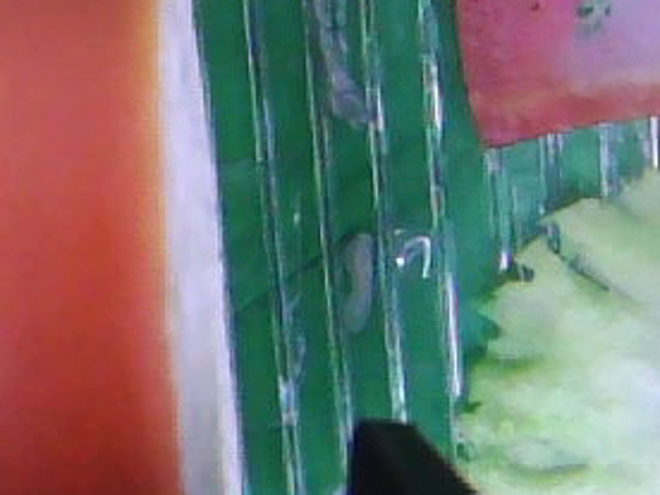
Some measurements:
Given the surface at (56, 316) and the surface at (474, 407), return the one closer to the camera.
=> Depth-wise, of the surface at (56, 316) and the surface at (474, 407), the nearer is the surface at (56, 316).
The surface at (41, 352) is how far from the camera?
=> The z-distance from the camera to the surface at (41, 352) is 83 millimeters.
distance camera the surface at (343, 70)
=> Relative to the camera, the surface at (343, 70) sits at a depth of 225 millimeters.
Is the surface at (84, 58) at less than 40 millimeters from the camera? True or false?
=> false
